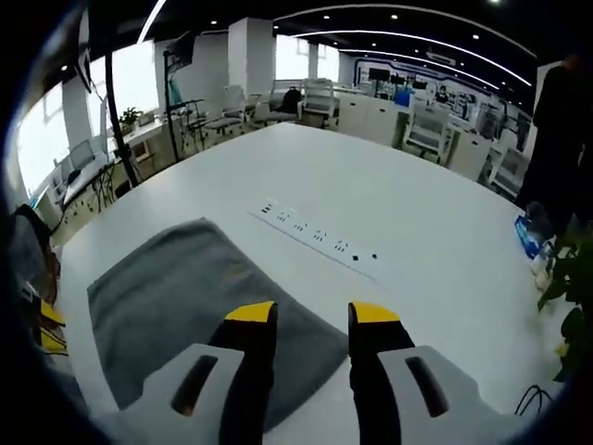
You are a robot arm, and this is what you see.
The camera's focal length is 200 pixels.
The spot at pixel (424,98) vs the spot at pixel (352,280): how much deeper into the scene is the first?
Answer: Approximately 194 cm
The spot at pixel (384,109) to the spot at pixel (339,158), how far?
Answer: Approximately 217 cm
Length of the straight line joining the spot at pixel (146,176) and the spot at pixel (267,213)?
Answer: Approximately 306 cm
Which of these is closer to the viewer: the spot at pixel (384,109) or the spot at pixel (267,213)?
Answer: The spot at pixel (267,213)
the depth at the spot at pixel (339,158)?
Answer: Approximately 61 cm
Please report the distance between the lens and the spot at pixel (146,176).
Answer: Approximately 222 cm
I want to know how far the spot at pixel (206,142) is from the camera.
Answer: Approximately 310 cm
